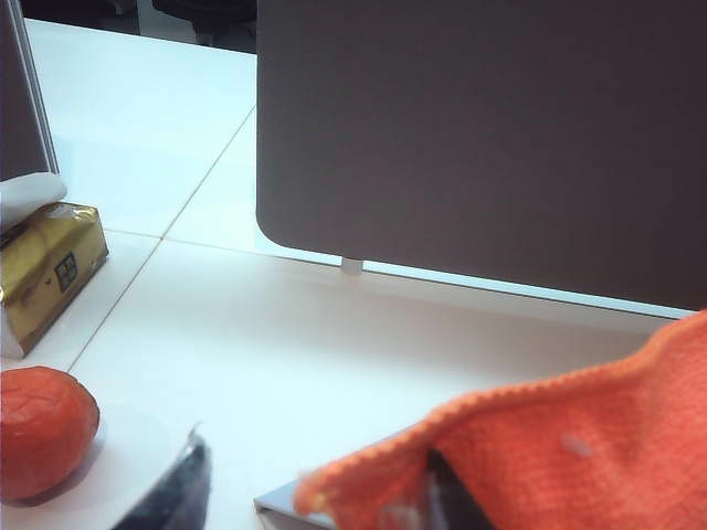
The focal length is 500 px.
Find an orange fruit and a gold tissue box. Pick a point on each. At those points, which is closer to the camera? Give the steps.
Orange fruit: pixel (50, 413), depth ≈ 27.8 cm
Gold tissue box: pixel (52, 253), depth ≈ 40.0 cm
Comparison: 27.8 < 40.0
Closer to the camera: orange fruit
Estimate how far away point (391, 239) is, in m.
0.494
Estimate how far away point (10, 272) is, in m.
0.371
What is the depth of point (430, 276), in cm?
53.8
